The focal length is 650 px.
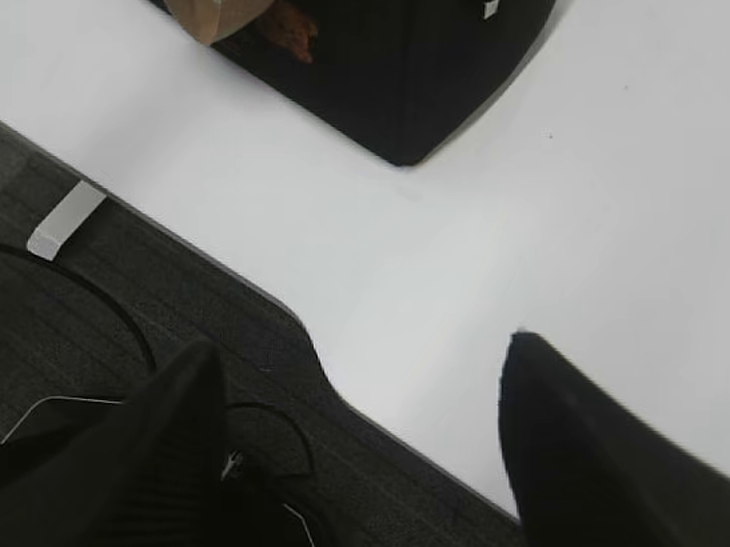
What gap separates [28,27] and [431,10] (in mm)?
278

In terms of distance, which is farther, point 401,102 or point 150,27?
point 150,27

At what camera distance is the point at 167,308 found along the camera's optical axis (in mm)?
1174

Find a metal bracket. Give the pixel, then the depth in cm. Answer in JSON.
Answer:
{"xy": [64, 219], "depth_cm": 122.0}

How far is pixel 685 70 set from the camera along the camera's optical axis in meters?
0.376

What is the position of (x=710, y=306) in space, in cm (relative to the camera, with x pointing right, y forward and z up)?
(17.2, 32.7, -1.6)

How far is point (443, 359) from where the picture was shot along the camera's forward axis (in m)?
0.326

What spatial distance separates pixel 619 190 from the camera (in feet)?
1.154

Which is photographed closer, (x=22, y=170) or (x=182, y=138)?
(x=182, y=138)

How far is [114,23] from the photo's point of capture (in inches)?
16.23

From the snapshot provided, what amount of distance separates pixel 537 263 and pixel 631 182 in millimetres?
71

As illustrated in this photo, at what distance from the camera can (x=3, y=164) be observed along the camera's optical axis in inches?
50.70

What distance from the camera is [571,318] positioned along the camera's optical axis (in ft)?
1.079

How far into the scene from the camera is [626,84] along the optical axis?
1.230 feet

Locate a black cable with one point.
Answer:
[142,338]

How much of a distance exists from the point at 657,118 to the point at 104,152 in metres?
0.315

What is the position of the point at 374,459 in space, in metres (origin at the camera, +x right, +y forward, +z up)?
(0.015, 1.060, -0.298)

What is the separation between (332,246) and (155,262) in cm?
93.0

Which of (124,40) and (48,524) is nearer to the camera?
(48,524)
